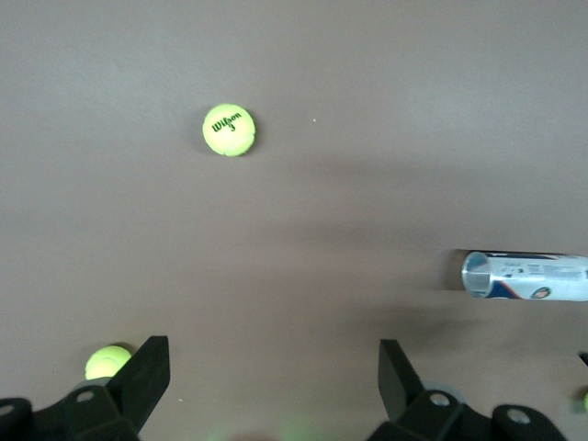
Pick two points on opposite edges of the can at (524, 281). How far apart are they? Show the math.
Physical size ≈ 7.4 cm
Endpoints: (524, 298), (525, 253)
Size in pixels = sqrt((525 - 524)^2 + (298 - 253)^2) = 45 px
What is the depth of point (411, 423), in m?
0.100
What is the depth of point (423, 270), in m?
0.602
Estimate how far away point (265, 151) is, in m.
0.525
